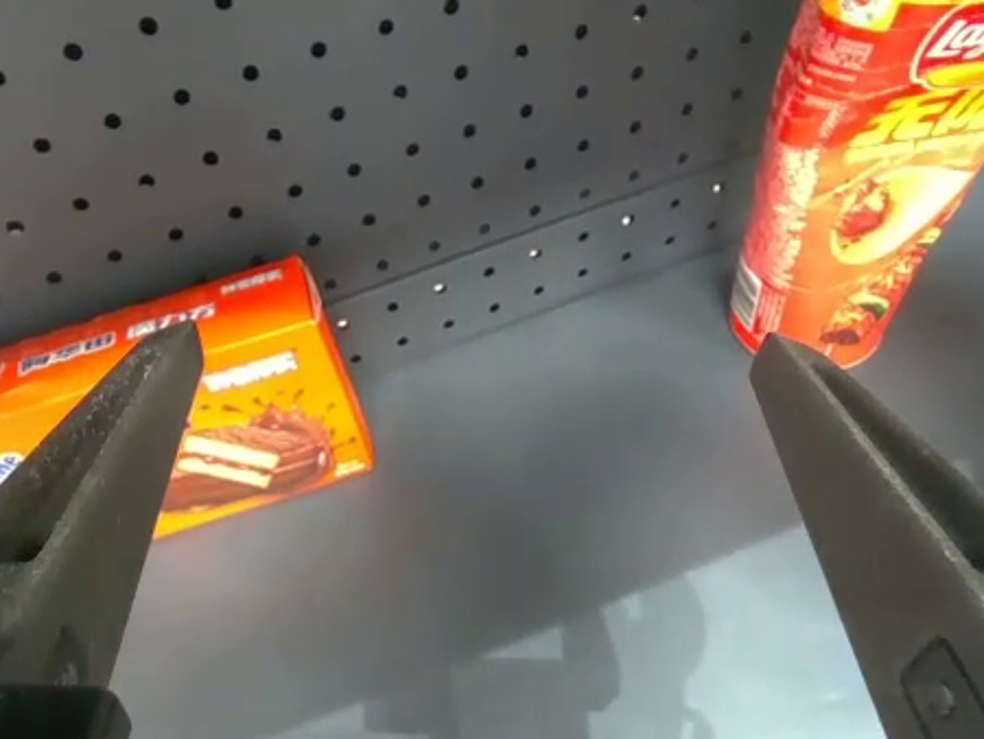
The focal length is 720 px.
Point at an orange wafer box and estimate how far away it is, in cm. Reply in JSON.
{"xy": [912, 66], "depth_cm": 23.0}
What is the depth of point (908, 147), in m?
0.25
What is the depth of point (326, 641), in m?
0.30
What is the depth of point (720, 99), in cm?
31.4
